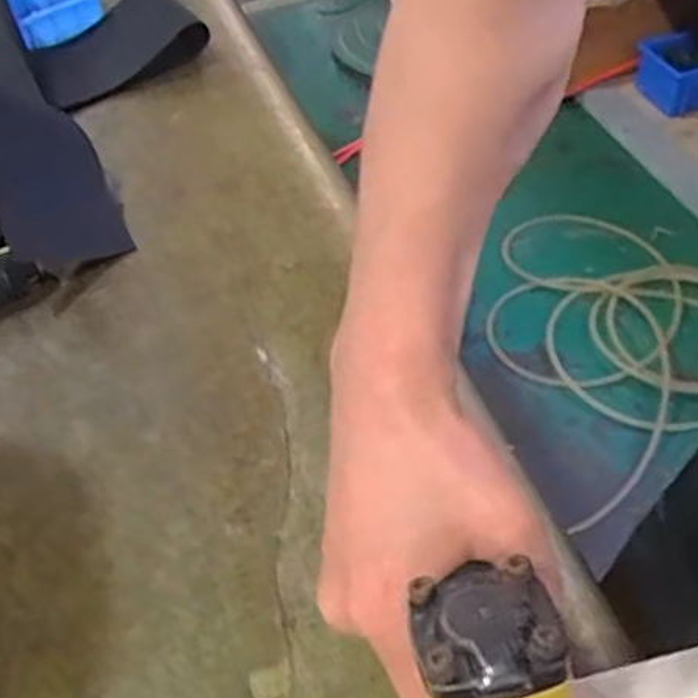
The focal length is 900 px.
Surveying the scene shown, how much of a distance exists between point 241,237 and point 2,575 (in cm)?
30.2

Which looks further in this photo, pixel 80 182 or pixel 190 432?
pixel 80 182

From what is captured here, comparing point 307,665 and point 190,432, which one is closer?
point 307,665

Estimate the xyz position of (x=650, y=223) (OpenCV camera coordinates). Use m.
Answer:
(0.626, -0.264, 1.909)

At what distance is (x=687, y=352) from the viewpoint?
1.601 metres

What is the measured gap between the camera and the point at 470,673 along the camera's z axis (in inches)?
10.17

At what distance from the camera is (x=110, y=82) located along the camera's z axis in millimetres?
845

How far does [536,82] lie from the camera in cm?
37.9

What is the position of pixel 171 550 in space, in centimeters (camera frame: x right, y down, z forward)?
(-10.3, 11.6, 51.6)

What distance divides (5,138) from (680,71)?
5.439 feet

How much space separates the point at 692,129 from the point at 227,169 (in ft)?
4.950

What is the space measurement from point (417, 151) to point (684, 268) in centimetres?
152.1

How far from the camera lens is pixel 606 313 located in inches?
66.19

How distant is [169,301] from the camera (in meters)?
0.661

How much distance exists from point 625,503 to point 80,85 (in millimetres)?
1010

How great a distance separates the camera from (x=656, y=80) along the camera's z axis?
2.021 meters

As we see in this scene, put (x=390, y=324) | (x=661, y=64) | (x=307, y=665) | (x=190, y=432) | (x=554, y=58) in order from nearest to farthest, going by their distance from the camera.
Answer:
(x=390, y=324) < (x=554, y=58) < (x=307, y=665) < (x=190, y=432) < (x=661, y=64)

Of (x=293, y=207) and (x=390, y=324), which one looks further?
(x=293, y=207)

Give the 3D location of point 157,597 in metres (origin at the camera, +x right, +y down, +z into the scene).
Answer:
(-0.106, 0.137, 0.496)

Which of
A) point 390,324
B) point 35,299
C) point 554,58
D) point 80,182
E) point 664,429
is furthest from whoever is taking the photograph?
point 664,429

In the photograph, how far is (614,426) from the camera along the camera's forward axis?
152.4 cm

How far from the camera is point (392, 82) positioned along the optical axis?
1.236 ft
